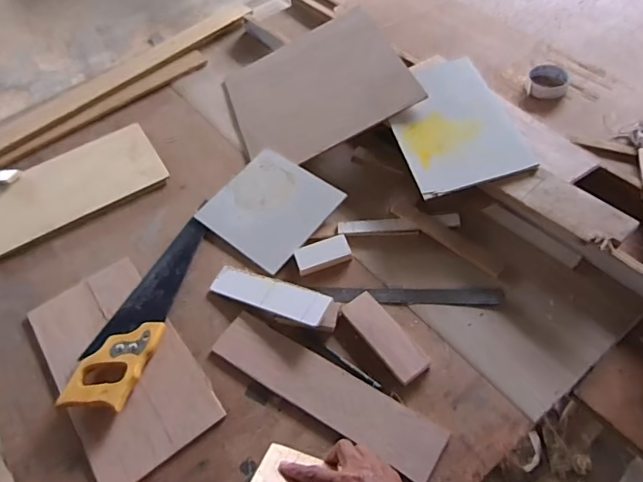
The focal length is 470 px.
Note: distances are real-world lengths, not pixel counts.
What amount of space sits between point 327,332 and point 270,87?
60.4 centimetres

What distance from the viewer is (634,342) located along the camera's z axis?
659 mm

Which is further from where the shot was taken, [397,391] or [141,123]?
[141,123]

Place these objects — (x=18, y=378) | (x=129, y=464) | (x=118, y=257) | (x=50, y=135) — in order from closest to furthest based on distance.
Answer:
1. (x=129, y=464)
2. (x=18, y=378)
3. (x=118, y=257)
4. (x=50, y=135)

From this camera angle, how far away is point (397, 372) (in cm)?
65.2

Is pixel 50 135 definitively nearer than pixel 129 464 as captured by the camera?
No

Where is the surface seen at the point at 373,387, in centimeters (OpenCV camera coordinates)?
(7.2, 20.3, 64.4)

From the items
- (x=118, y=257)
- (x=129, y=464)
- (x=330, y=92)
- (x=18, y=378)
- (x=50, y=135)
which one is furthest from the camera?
(x=50, y=135)

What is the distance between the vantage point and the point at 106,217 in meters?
0.903

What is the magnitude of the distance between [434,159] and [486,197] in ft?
0.365

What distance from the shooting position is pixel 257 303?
74.5cm

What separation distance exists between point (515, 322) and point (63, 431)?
665 millimetres

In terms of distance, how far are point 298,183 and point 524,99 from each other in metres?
0.514

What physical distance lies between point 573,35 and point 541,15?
0.125 m

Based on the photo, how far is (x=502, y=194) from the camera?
2.542 feet

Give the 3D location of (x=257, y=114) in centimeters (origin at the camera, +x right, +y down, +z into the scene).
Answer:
(-13.6, -26.7, 102.0)

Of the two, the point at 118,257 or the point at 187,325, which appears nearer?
the point at 187,325

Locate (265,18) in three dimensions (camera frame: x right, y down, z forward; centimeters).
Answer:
(-14.5, -57.1, 124.9)

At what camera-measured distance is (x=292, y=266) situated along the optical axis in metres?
0.790

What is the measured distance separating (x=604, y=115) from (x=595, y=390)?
546 mm

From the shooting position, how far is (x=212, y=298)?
0.765 metres

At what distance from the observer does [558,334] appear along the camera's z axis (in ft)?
2.205

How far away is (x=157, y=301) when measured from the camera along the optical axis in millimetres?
761
